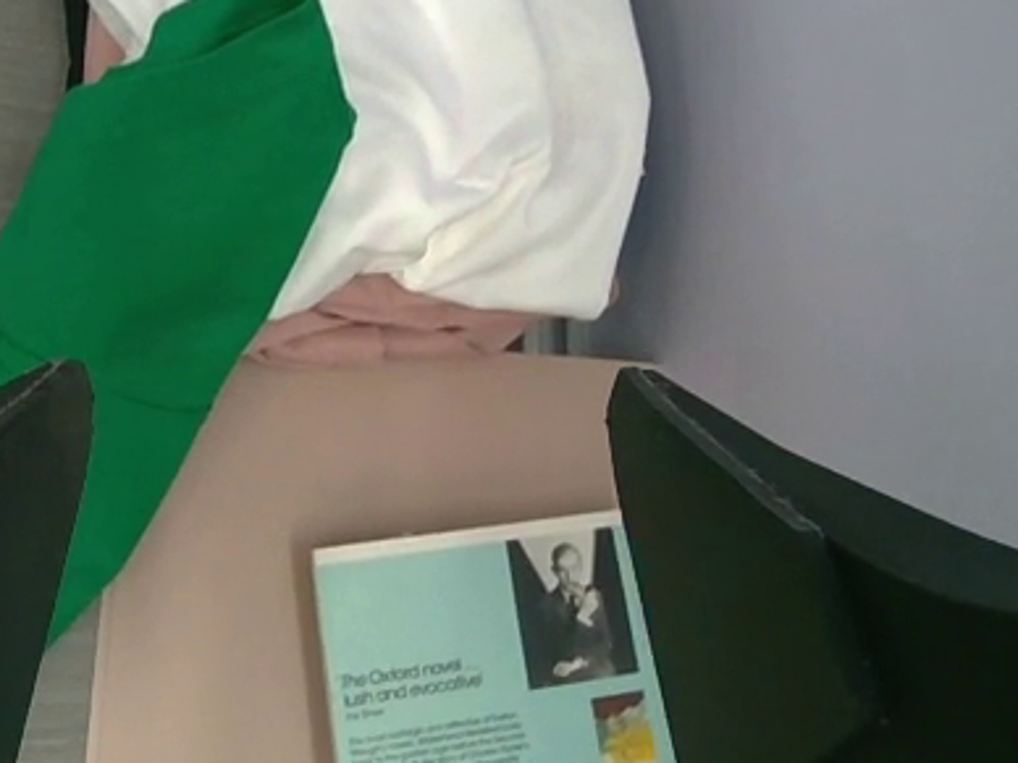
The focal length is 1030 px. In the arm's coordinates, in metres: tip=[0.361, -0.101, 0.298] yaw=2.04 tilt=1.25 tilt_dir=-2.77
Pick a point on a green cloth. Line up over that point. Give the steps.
Green cloth: pixel (145, 247)
Going straight down, the gripper lands at: (159, 557)
Error right in the image: about -0.020 m
Error up in the image: about 0.093 m
Image right, in the arm's axes = (cos(yaw), sin(yaw)) = (cos(2.04), sin(2.04)) = (-0.452, 0.892)
Image up, in the arm's axes = (-sin(yaw), cos(yaw)) = (-0.892, -0.452)
Move = error right * image right + error up * image up = -0.020 * (-0.452, 0.892) + 0.093 * (-0.892, -0.452) = (-0.074, -0.060) m
Goal = tip + move = (0.361, -0.101) + (-0.074, -0.060) = (0.287, -0.161) m
Length of the move = sqrt((-0.074)^2 + (-0.060)^2) = 0.095 m
Lined up before moving (within 0.02 m)? 0.095 >= 0.02, so no
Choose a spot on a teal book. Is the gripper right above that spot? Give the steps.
Teal book: pixel (491, 675)
Going straight down, the gripper lands at: (159, 557)
Error right in the image: about 0.123 m
Error up in the image: about -0.042 m
Image right, in the arm's axes = (cos(yaw), sin(yaw)) = (cos(2.04), sin(2.04)) = (-0.452, 0.892)
Image up, in the arm's axes = (-sin(yaw), cos(yaw)) = (-0.892, -0.452)
Move = error right * image right + error up * image up = 0.123 * (-0.452, 0.892) + (-0.042) * (-0.892, -0.452) = (-0.018, 0.129) m
Goal = tip + move = (0.361, -0.101) + (-0.018, 0.129) = (0.343, 0.028) m
Length of the move = sqrt((-0.018)^2 + 0.129^2) = 0.130 m
Lined up (within 0.02 m)? 0.130 >= 0.02, so no
